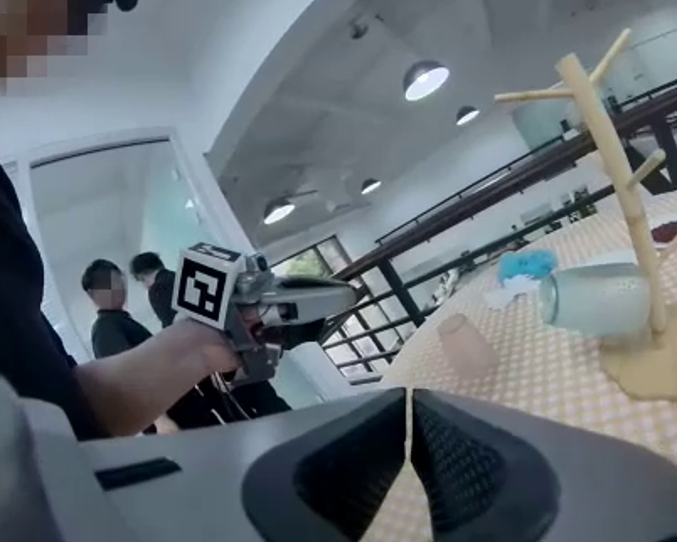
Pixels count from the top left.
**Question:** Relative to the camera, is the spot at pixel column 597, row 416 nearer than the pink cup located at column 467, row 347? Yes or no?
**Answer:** yes

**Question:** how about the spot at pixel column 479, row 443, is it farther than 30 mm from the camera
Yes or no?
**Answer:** yes

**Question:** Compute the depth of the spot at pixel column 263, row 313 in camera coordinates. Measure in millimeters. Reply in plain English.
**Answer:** The depth of the spot at pixel column 263, row 313 is 266 mm.

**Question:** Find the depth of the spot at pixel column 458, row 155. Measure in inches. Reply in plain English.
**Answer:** From the lens, the spot at pixel column 458, row 155 is about 208 in away.

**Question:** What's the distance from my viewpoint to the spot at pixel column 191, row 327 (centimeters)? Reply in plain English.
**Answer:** Along the camera's viewing axis, the spot at pixel column 191, row 327 is 28 cm out.

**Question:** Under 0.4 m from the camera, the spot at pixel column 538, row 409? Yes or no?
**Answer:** yes

